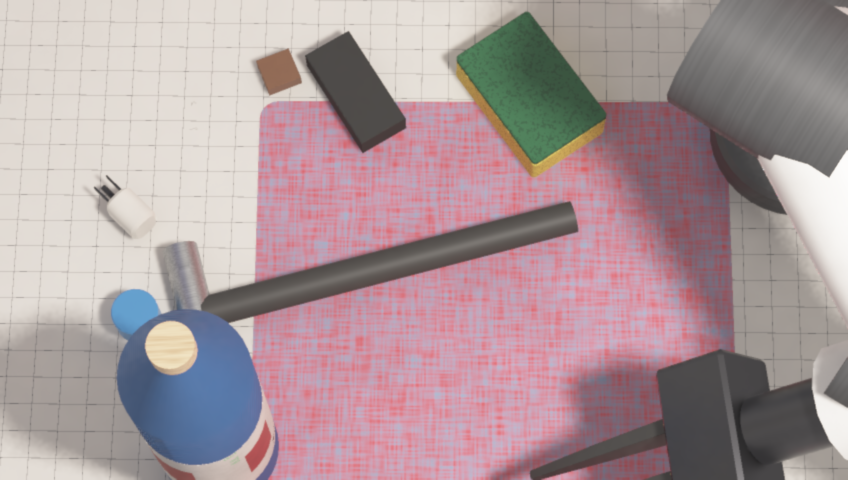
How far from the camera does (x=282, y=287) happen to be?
1641 mm

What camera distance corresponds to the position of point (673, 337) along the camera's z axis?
5.424ft

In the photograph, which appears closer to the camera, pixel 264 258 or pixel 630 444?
pixel 630 444

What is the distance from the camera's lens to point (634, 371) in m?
1.646

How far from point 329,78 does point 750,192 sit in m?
0.335

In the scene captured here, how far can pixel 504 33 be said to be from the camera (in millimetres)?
1685

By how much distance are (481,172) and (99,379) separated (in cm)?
33.3

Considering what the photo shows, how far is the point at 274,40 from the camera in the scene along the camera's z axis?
1.727 metres

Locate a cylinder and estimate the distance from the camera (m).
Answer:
(133, 311), 1.635 m

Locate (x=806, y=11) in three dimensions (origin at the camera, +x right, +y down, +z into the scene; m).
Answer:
(0.227, -0.135, 1.295)

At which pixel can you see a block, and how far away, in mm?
(279,71), 1705 mm

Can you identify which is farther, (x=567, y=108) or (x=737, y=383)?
(x=567, y=108)

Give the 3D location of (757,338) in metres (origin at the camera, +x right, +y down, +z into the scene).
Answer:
(0.252, 0.075, 1.653)

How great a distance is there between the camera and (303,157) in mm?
1698

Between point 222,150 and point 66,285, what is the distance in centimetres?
15.9

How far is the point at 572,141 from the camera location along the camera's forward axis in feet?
5.470

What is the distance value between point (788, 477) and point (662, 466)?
0.307ft

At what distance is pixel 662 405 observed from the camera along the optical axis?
4.690ft
